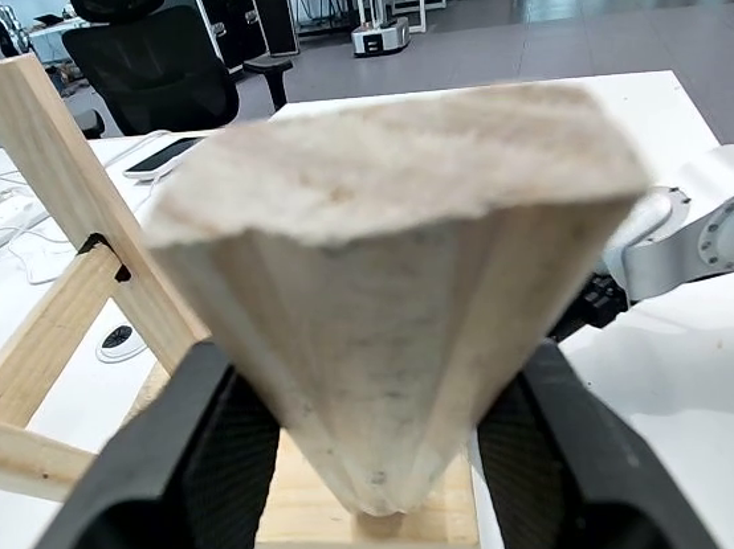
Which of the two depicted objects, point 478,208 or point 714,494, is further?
point 714,494

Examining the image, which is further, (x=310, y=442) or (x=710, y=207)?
(x=710, y=207)

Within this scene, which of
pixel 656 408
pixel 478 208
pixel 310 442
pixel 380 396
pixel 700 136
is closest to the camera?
pixel 478 208

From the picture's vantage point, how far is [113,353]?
1.092 ft

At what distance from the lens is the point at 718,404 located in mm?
233

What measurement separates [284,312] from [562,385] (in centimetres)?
4.4

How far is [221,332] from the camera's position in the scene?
2.19 inches

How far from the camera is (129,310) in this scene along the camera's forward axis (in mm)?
221

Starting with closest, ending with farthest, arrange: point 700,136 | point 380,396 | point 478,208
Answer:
point 478,208 → point 380,396 → point 700,136

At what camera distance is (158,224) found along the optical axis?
4.6 cm

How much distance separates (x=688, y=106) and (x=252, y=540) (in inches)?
27.64

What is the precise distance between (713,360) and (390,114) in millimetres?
311

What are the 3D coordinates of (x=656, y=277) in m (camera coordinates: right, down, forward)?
(0.155, 0.002, 0.214)

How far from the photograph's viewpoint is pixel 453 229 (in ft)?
0.131

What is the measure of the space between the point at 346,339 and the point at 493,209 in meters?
0.025

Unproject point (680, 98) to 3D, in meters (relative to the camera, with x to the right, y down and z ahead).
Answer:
(0.429, -0.240, 0.560)

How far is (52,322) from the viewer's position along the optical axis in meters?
0.165

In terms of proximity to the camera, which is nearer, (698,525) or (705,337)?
(698,525)

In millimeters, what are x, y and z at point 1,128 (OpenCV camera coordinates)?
(-155, -62, 175)

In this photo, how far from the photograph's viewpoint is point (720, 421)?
226mm

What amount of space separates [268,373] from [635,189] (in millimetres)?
53

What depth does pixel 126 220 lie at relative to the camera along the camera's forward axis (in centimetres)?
19.7

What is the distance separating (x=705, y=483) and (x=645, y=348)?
91 millimetres
